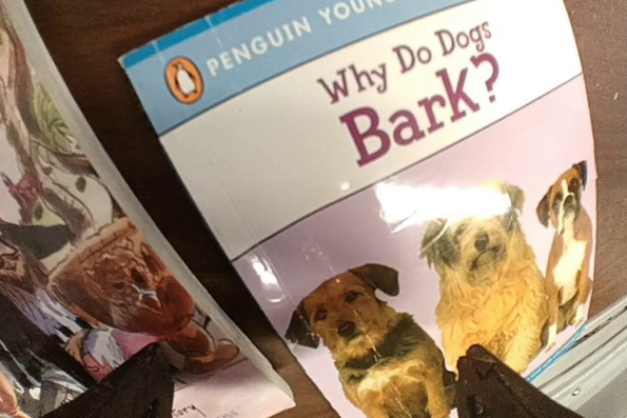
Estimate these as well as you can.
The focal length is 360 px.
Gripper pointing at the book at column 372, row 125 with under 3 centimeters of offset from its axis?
No
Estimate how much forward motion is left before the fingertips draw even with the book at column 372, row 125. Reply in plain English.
I'd say 3.6 centimeters.
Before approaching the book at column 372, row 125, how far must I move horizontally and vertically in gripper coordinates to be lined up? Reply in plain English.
The gripper should go 1.7 centimeters to the right and 6.1 centimeters up.
